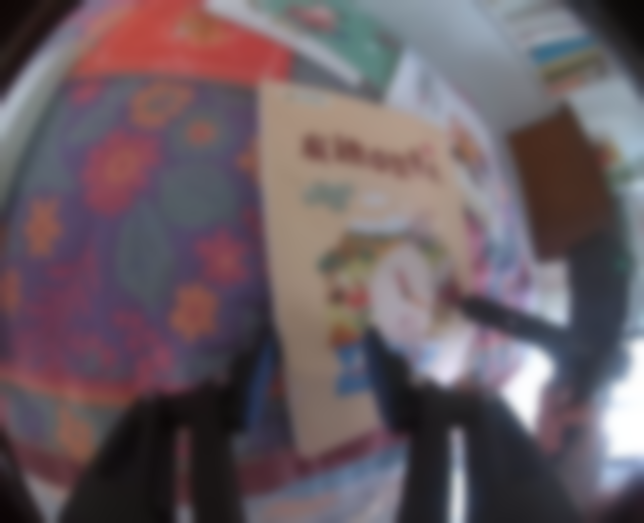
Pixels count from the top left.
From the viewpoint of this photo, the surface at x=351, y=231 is 132 millimeters away.
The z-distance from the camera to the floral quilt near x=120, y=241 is 87 millimeters.
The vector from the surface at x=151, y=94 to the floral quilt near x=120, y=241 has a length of 92 millimeters.
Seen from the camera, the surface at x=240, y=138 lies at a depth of 120 millimeters.
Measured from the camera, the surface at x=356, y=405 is 124 millimeters away.
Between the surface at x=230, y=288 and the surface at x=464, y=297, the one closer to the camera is the surface at x=230, y=288.
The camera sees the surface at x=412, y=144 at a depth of 163 millimeters.
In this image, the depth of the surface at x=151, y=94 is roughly 94 millimeters.
